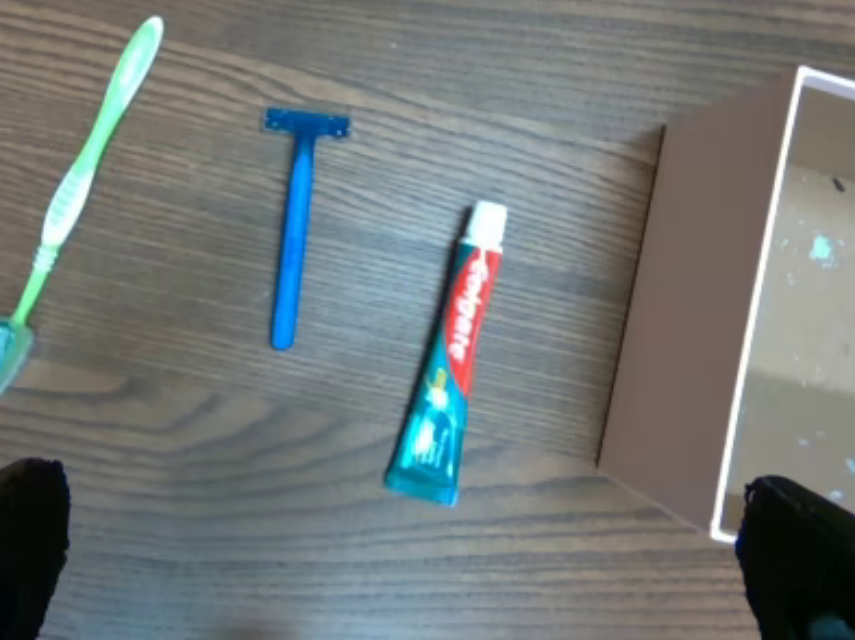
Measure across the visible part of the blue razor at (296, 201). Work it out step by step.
True size ≈ 11.3 cm
Edges: (278, 349), (308, 111)
Size in pixels = √((308 - 278)² + (349 - 111)²) = 240 px
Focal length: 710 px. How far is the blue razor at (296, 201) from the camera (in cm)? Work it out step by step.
Depth = focal length · true size / size in pixels = 710 · 11.3 / 240 = 33.4 cm
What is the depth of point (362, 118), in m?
0.35
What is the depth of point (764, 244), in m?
0.27
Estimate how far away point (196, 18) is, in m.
0.34
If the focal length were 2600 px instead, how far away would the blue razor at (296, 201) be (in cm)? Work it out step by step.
Depth = focal length · true size / size in pixels = 2600 · 11.3 / 240 = 122.4 cm
